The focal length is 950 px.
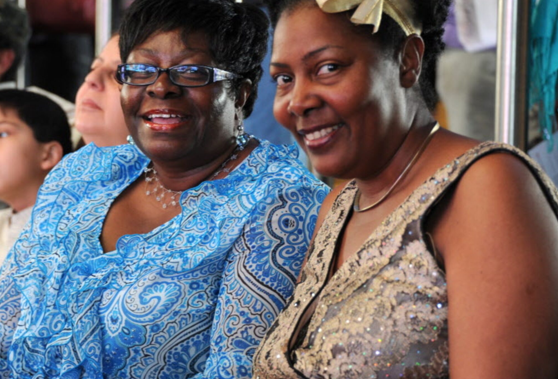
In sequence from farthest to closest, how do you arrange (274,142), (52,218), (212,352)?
(274,142)
(52,218)
(212,352)

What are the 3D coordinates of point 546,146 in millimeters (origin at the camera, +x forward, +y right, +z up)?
(2677, 766, 122)

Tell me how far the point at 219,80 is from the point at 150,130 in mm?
177

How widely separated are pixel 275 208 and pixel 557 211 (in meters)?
0.67

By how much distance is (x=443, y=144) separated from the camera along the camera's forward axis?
4.86 feet

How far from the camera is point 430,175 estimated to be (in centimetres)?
144

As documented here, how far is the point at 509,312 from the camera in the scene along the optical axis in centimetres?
120

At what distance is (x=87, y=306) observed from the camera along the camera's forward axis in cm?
188

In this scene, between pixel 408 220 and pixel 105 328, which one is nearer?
pixel 408 220

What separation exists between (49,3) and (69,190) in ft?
7.21

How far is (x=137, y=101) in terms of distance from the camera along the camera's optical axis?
1.95 metres

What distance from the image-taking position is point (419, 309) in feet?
4.36

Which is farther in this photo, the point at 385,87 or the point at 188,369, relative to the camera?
the point at 188,369

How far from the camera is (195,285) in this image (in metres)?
1.82

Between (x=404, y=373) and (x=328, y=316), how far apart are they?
17 centimetres

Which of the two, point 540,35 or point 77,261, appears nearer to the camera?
point 77,261

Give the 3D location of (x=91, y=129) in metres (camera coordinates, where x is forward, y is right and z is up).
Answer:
(2.70, -0.53, 0.17)

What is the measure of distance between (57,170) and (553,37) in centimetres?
129

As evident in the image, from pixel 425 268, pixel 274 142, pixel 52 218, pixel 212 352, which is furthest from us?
pixel 274 142

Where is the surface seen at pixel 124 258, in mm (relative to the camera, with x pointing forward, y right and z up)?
(1920, -311, -139)

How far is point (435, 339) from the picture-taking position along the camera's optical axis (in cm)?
132

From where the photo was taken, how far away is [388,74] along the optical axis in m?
1.49

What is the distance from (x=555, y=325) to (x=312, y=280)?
484 millimetres
